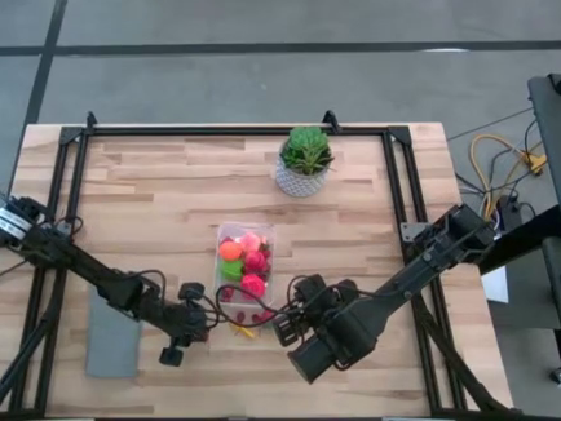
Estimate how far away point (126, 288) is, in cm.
79.8
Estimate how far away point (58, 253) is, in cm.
68.3
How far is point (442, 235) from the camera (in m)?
0.627
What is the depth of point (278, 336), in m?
0.779
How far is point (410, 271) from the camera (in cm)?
62.7
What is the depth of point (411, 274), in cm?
62.5
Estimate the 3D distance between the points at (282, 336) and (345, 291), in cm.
15.3
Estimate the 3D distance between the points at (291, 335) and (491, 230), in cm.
38.7
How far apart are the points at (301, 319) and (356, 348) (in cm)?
17.9
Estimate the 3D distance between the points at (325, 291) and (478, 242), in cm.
26.8
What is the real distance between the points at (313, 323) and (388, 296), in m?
0.184
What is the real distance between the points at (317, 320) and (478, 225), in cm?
31.4
